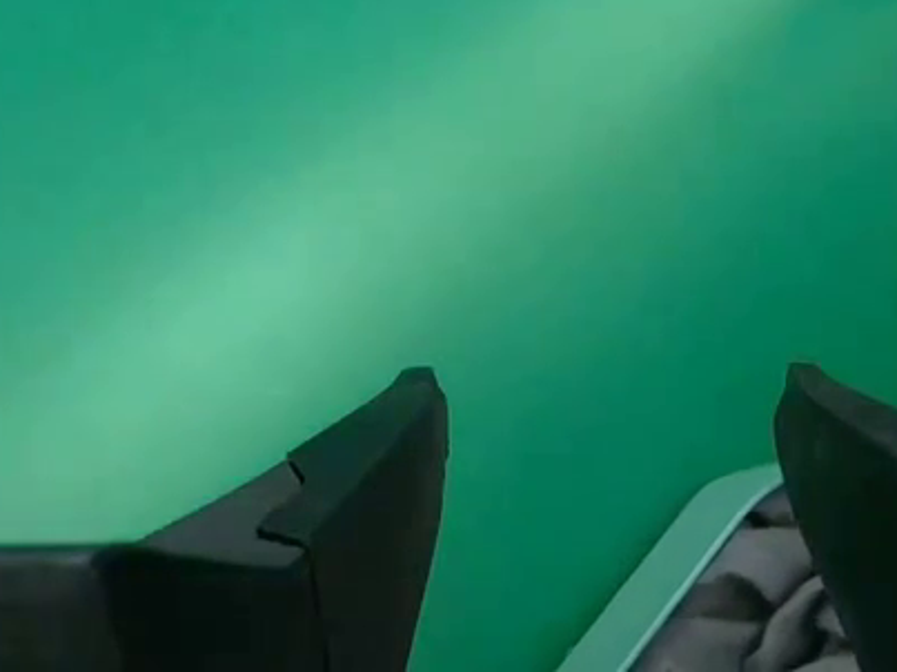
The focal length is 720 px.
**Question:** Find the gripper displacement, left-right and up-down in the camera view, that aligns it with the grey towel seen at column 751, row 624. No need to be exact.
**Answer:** About 7 cm right and 16 cm down.

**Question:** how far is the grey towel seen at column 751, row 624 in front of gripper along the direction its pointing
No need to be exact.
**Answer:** The grey towel seen at column 751, row 624: 12 cm.

